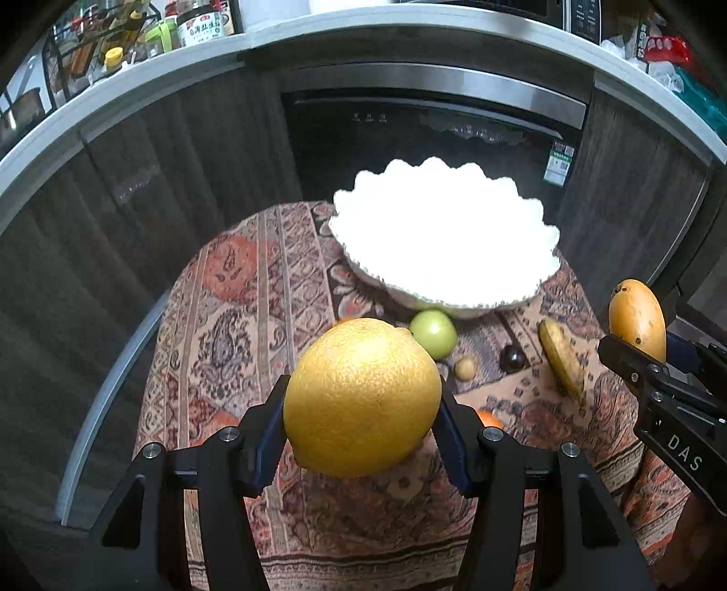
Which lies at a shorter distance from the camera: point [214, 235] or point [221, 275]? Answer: Point [221, 275].
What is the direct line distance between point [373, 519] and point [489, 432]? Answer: 17.7cm.
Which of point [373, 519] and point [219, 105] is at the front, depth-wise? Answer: Point [373, 519].
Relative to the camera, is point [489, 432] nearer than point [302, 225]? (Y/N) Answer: Y.
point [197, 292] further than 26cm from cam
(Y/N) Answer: Y.
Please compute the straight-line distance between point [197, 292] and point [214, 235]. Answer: 21.5cm.
